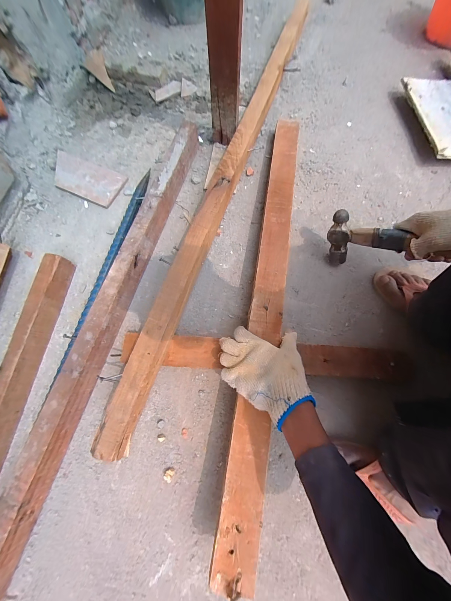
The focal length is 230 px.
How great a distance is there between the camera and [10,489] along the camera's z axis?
0.35m

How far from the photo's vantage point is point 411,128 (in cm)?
59.3

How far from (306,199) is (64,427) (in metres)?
0.66

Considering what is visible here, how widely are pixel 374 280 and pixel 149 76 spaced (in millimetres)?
781

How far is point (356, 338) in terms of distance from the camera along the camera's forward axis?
0.46 metres

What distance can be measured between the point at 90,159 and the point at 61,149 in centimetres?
8.5

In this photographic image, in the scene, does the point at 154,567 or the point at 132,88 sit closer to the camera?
the point at 154,567

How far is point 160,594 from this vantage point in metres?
0.37

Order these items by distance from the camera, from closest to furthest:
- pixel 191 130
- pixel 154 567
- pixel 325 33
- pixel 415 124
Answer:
1. pixel 154 567
2. pixel 191 130
3. pixel 415 124
4. pixel 325 33

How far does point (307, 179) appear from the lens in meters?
0.56

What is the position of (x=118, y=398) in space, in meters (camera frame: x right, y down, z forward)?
(-0.155, 0.142, 0.340)

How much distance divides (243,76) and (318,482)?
95.3 centimetres

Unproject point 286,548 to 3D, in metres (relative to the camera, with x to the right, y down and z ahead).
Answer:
(0.096, 0.387, 0.375)

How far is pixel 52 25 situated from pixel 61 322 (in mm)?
657

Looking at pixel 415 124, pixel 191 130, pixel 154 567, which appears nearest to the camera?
pixel 154 567

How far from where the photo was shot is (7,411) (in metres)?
0.40

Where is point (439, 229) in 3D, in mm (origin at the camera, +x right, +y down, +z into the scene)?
(317, -106, 339)

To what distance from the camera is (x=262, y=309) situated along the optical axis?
405mm

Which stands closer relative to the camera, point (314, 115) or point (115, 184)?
point (115, 184)

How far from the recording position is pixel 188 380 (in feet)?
1.45

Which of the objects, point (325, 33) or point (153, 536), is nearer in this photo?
point (153, 536)

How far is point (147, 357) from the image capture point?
1.177ft

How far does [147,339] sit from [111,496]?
0.909 ft
